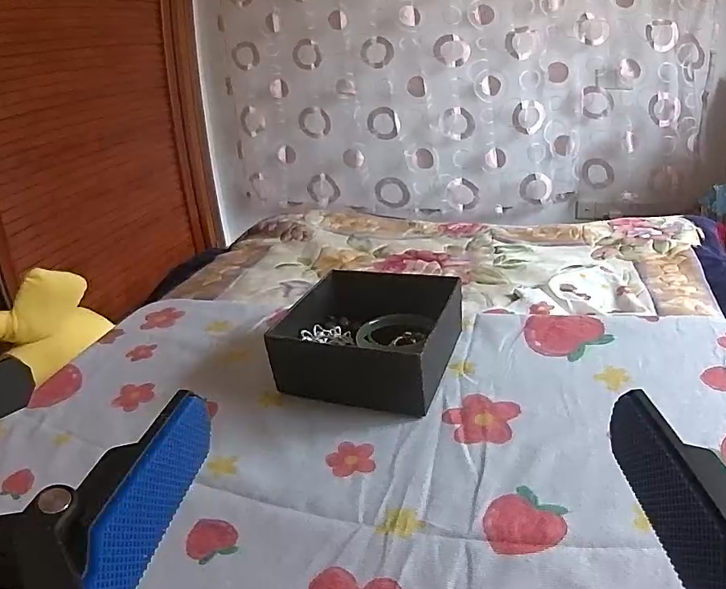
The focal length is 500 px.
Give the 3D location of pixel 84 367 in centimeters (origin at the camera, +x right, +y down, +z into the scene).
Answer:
(-30.2, 8.3, 47.1)

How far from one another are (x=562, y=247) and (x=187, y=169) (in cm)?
111.3

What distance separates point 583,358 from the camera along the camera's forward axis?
1.278 ft

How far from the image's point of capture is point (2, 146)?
0.76m

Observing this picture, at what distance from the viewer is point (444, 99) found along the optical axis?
2.00m

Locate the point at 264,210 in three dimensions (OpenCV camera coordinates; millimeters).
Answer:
(-502, -417, 2462)

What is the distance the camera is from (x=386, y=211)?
7.553 ft

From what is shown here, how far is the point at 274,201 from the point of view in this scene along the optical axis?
243.0cm

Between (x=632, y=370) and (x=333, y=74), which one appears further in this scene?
(x=333, y=74)

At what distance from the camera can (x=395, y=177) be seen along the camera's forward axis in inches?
87.30

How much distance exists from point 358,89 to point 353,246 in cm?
102.5

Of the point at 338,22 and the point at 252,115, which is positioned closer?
the point at 338,22

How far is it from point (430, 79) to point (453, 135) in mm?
269

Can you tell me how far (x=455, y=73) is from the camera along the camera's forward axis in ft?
6.37

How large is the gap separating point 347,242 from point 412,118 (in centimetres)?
93.7

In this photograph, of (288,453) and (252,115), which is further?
(252,115)

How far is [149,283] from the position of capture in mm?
1264
